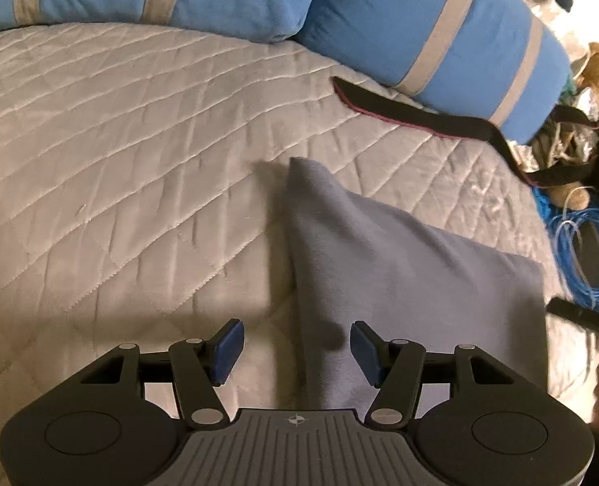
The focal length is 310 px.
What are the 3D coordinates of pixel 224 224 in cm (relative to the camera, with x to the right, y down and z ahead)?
(-5.2, -1.3, 20.7)

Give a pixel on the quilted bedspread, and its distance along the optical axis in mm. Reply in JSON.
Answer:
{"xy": [135, 166], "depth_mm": 201}

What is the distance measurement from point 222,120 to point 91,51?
0.684ft

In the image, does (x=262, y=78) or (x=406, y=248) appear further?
(x=262, y=78)

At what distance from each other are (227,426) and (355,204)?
7.42 inches

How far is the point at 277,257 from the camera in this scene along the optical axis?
21.0 centimetres

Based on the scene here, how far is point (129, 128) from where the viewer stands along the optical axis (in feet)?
0.706

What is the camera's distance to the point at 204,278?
0.183m

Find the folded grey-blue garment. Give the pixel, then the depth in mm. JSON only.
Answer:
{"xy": [400, 268], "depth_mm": 206}

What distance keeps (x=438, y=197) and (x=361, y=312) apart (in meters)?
0.247

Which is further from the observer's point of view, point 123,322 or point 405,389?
point 123,322

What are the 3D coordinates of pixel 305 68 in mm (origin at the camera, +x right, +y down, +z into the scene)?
(9, -231, 355)

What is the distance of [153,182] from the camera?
0.201 m

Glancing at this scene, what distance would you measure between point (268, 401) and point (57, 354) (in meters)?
0.130

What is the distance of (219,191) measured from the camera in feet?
0.716

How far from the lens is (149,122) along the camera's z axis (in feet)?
0.743

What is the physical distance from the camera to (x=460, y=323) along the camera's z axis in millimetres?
205

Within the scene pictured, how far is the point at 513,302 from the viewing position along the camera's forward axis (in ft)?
0.790

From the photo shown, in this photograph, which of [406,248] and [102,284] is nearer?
[102,284]
